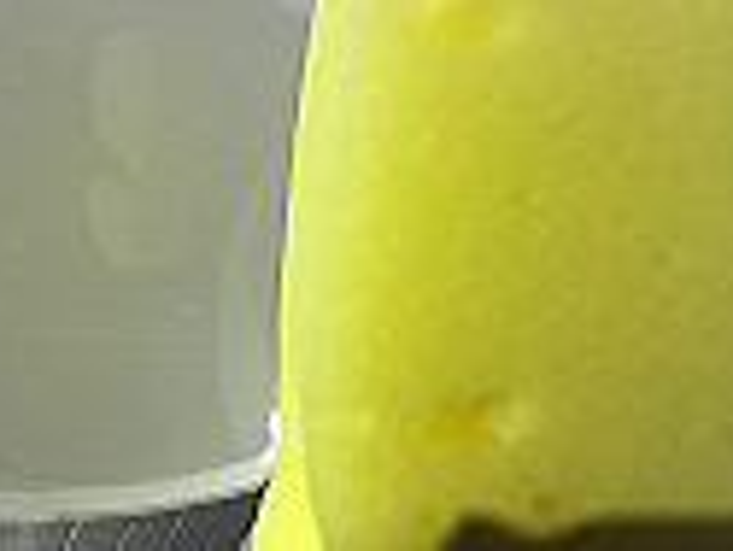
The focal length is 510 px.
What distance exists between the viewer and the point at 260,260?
34.3cm

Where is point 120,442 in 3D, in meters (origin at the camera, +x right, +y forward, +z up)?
(-0.162, 0.322, -0.111)

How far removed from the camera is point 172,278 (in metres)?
0.318

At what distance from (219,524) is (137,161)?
776 millimetres

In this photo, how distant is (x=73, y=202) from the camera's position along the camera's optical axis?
281 mm

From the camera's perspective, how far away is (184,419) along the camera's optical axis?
340 millimetres

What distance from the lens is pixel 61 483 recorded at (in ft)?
1.007

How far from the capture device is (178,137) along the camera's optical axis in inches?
11.94

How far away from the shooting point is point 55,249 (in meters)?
0.281

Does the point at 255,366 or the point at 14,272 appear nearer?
the point at 14,272

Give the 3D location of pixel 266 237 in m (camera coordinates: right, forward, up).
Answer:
(-0.068, 0.342, 0.026)

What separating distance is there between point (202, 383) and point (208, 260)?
0.086 meters

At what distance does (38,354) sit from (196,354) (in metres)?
0.095

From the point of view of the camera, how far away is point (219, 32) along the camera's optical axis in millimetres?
300

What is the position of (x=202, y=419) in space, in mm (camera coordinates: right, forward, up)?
(-115, 346, -100)

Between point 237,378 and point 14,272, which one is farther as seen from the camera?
point 237,378

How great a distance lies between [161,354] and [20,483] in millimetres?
114

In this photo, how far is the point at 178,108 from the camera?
0.984 feet

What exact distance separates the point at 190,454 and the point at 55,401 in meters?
0.097

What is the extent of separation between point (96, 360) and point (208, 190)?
12.8 centimetres
